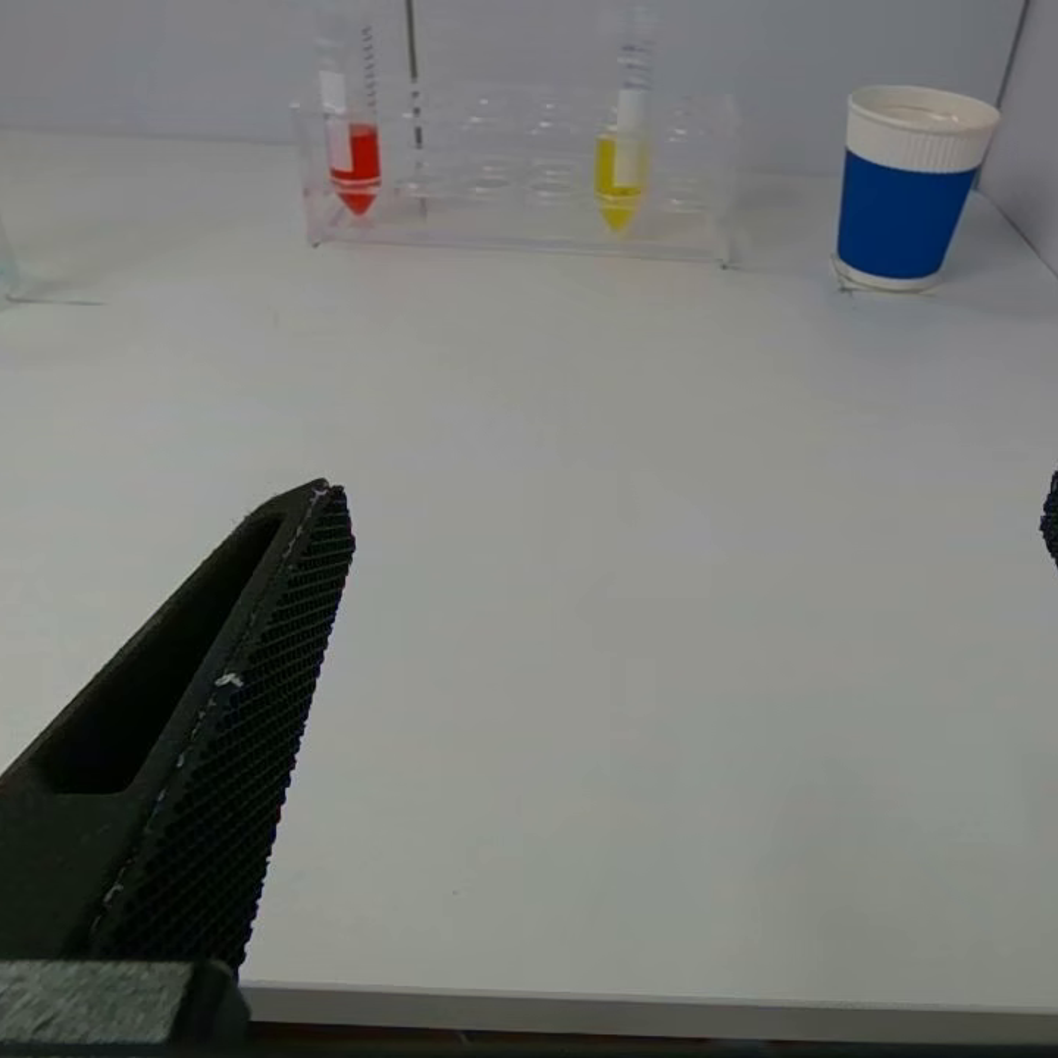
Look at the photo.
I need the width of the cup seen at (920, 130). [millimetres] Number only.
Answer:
62
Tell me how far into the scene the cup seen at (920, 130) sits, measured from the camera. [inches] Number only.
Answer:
18.1
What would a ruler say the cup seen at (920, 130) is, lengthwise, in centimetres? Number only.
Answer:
11.0
